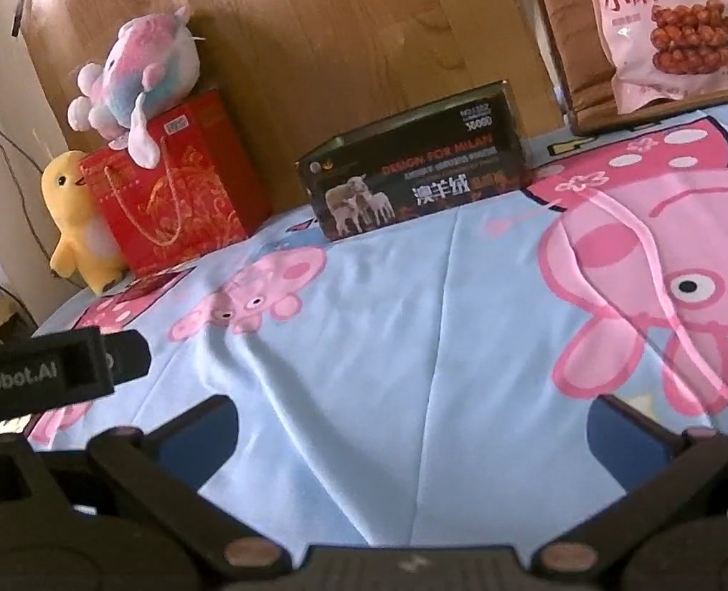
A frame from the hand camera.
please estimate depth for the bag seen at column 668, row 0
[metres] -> The camera sees the bag seen at column 668, row 0 at a depth of 0.403 metres.
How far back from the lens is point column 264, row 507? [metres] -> From where the picture was taken, point column 264, row 507 is about 0.226 metres away.
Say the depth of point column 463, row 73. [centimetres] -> The distance between the lens and point column 463, row 73 is 59.6 centimetres.
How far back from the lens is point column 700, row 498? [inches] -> Seen from the camera, point column 700, row 498 lies at a depth of 2.5 inches.
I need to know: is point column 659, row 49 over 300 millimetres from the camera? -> yep
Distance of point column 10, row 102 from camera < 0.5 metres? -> nope
